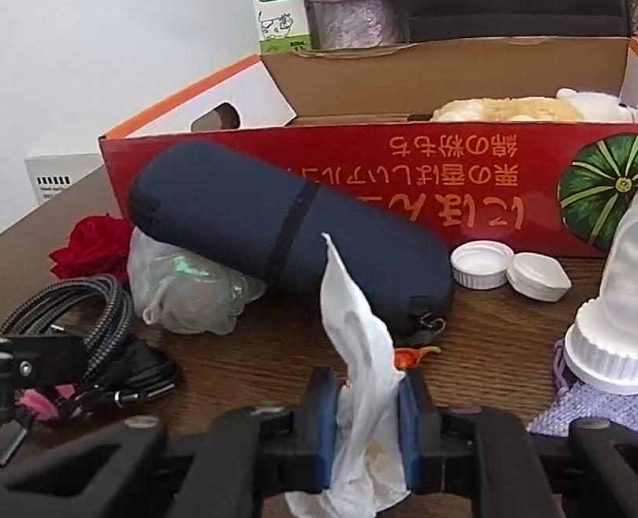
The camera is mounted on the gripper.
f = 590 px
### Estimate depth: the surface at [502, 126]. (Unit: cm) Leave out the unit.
24.5

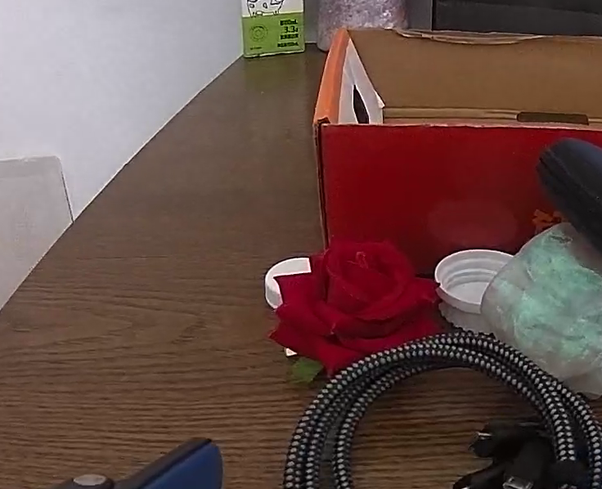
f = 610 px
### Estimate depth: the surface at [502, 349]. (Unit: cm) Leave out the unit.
18.0

